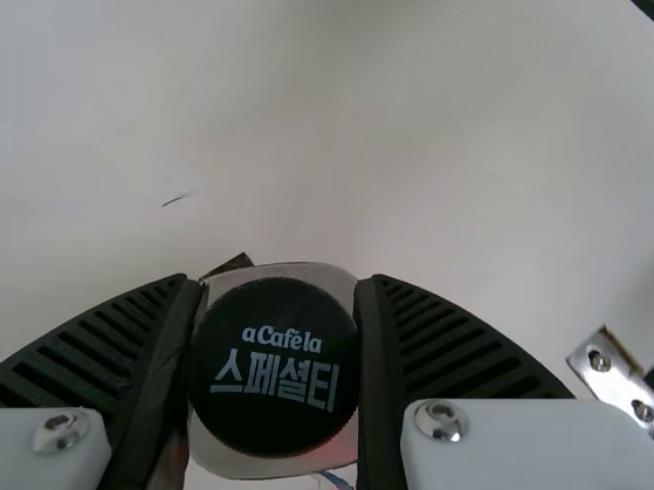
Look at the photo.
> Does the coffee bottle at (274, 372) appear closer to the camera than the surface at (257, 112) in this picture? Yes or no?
yes
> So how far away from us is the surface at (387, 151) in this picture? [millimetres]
328 mm
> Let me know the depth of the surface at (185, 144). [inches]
12.5 in
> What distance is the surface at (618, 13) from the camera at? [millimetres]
377 mm
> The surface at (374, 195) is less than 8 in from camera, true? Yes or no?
no
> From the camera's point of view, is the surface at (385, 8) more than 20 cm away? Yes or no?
yes
